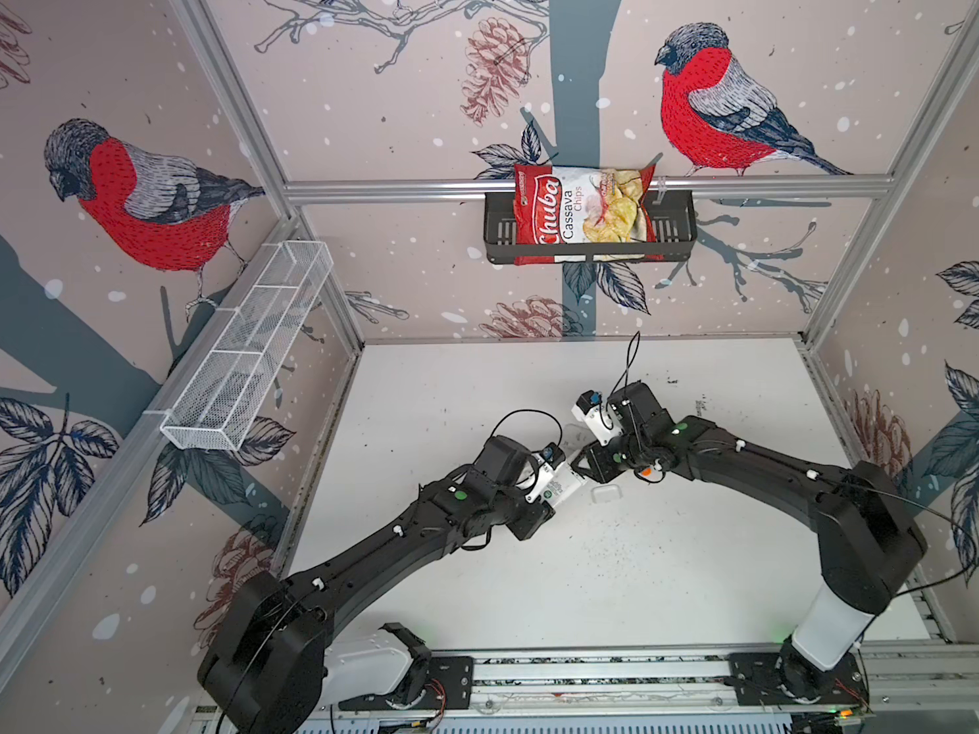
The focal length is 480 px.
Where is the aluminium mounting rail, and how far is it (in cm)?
(943, 677), 75.3 cm
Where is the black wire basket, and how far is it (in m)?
(676, 223), 0.960 m
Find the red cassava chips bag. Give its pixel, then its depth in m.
(555, 205), 0.885 m
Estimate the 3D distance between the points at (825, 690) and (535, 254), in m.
0.837
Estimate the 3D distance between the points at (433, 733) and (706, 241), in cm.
105.2
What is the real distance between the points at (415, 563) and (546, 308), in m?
0.797
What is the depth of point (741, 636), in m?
0.795
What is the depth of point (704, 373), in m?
1.178
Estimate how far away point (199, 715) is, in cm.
73.1
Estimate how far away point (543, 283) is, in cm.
115.9
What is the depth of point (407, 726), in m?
0.717
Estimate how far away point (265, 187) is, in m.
0.919
